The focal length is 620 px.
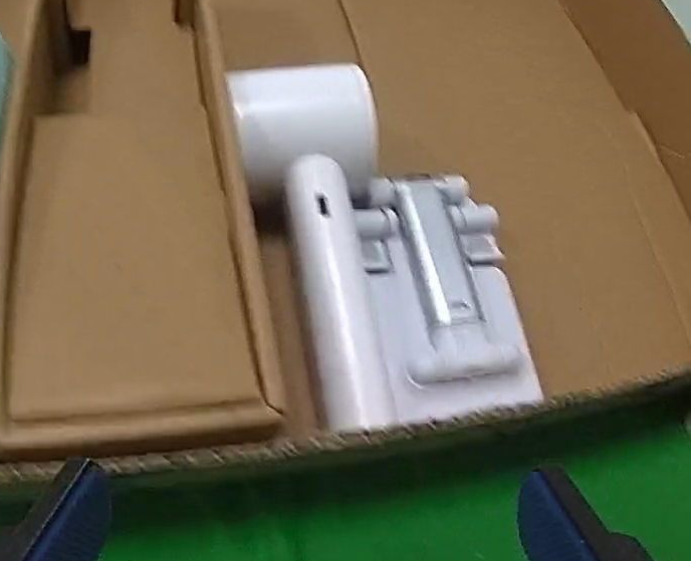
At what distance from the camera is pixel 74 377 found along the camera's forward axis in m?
0.156

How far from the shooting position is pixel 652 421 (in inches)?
9.92

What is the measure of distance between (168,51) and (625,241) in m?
0.246

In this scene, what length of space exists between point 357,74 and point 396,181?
1.91 inches

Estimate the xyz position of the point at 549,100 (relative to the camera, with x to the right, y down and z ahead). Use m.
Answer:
(0.123, -0.108, 0.344)

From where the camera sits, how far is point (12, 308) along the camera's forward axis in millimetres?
163

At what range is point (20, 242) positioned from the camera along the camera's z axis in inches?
7.02

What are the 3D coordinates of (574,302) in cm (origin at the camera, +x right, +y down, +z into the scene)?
(10.7, 1.0, 27.3)

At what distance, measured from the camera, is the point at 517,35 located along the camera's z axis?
373 mm

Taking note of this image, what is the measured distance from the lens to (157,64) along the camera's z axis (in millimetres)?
259

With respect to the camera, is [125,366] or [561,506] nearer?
[561,506]

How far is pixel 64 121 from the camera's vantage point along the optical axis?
21.6 centimetres

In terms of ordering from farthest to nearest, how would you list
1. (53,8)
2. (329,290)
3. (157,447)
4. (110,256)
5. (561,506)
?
1. (53,8)
2. (329,290)
3. (110,256)
4. (157,447)
5. (561,506)

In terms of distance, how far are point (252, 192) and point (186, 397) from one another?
102 millimetres

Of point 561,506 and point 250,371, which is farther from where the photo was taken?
point 250,371

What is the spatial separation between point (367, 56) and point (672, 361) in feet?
0.753

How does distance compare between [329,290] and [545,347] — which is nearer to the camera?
[329,290]

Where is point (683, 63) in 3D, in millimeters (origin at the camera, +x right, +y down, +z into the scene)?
(198, -127, 305)

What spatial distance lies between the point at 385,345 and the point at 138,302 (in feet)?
0.316

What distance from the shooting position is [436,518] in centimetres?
21.0

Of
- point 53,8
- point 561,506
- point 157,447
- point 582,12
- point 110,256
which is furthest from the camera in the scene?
point 582,12

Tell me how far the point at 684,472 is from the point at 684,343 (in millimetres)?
69

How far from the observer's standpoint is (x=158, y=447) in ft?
0.501
